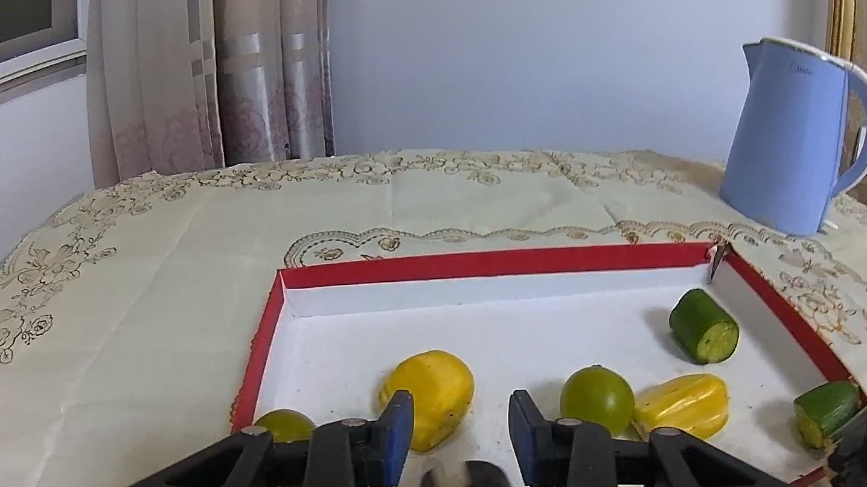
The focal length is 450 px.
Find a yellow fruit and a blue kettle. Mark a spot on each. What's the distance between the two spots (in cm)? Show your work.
Yellow fruit: pixel (439, 382), depth ~ 19.6 cm
Blue kettle: pixel (782, 178), depth ~ 42.7 cm
Difference in the image plane ~ 42.9 cm
Depth difference = 42.7 - 19.6 = 23.1 cm
Distance = sqrt(difference in the image plane**2 + depth difference**2) = sqrt(42.9**2 + 23.1**2) = 48.7 cm
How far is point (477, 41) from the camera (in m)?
1.01
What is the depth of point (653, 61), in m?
0.92
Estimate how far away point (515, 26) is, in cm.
97.1
